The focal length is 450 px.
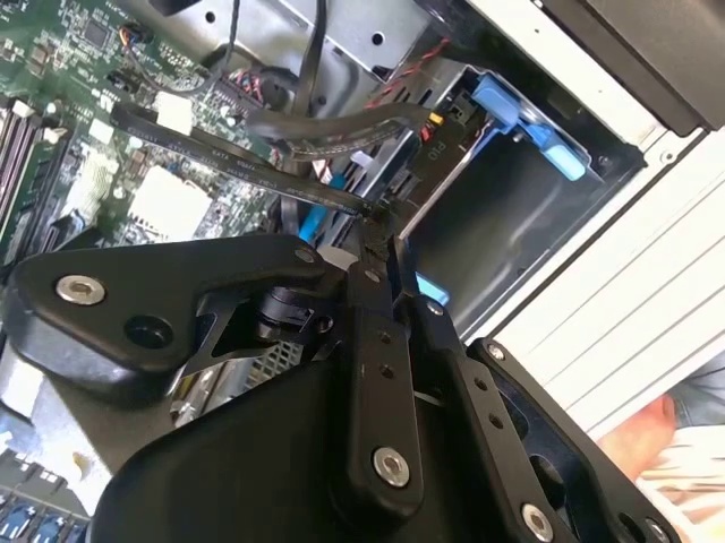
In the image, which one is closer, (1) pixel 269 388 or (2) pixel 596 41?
(1) pixel 269 388

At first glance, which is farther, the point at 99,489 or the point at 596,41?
the point at 596,41

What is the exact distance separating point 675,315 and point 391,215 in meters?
0.335

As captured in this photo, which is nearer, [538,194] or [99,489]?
[99,489]

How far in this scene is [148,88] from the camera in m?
0.278

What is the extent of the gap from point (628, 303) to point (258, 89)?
0.332 m

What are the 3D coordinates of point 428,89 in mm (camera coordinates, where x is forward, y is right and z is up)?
(187, 28, 76)

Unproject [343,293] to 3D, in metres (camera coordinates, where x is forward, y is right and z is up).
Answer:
(0.109, -0.004, -0.006)

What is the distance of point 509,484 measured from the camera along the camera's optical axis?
68mm

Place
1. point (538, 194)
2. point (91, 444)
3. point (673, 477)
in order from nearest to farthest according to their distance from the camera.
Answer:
point (91, 444) → point (538, 194) → point (673, 477)

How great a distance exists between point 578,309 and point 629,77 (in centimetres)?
27.7

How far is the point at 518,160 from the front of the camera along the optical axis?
0.781ft

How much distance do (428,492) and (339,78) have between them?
268 mm

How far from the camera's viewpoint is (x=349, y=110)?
0.295 m

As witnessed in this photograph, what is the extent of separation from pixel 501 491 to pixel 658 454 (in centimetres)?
66.4

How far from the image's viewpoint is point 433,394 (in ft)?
0.315

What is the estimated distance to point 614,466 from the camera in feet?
0.297

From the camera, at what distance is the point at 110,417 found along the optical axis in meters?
0.066

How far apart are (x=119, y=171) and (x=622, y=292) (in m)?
0.395

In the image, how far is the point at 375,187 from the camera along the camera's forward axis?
0.582 ft

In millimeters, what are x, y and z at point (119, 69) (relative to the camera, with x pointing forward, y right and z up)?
(273, -149, 124)

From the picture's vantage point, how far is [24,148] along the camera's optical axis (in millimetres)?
272

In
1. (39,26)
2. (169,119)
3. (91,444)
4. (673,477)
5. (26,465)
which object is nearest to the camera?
(91,444)
